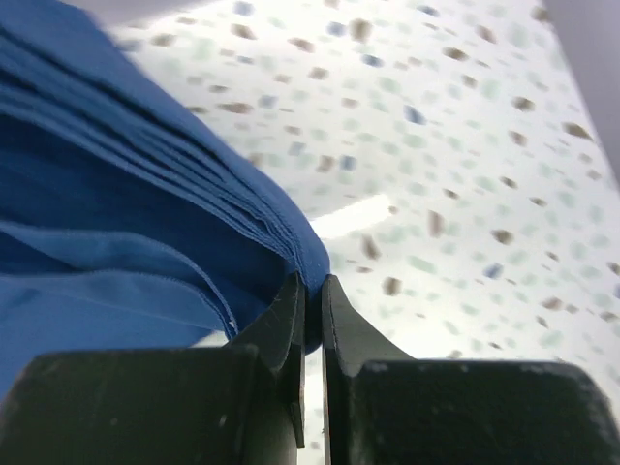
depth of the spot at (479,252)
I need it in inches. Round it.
Around 16 inches
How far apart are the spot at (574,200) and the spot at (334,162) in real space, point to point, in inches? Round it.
Around 11 inches
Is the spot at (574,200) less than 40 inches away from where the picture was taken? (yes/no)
Yes
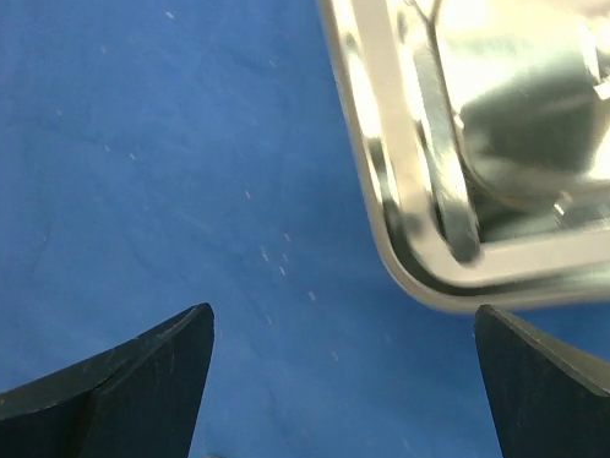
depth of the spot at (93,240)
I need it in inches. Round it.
Around 11 inches
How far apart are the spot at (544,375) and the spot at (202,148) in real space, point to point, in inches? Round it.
Around 7 inches
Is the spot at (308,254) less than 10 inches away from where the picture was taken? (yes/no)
Yes
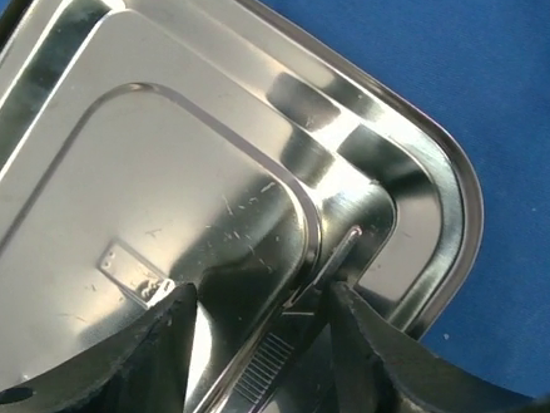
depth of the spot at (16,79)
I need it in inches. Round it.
Around 7 inches
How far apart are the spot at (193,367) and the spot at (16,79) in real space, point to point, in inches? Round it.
Around 4 inches
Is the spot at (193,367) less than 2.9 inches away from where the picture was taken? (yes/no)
No
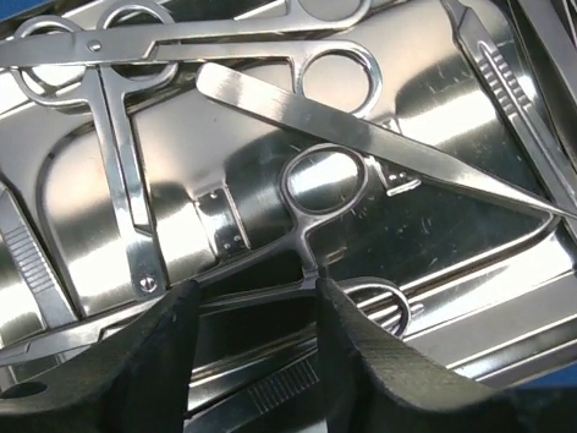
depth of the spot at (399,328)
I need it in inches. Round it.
Around 6 inches
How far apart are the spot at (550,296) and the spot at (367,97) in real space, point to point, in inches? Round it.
Around 3 inches
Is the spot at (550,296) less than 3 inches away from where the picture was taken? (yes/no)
No
